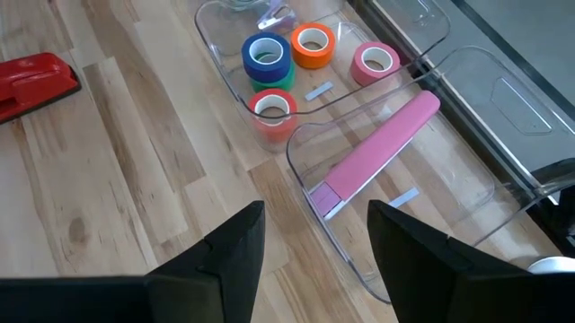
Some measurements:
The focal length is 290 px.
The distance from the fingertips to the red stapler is 41.6 cm.
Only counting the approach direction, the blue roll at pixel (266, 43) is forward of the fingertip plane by 30.7 cm.
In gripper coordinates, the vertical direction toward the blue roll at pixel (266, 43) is up.
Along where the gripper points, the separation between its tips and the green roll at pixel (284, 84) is 30.0 cm.
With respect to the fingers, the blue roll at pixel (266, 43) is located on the left.
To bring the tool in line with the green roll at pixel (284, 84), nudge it left.
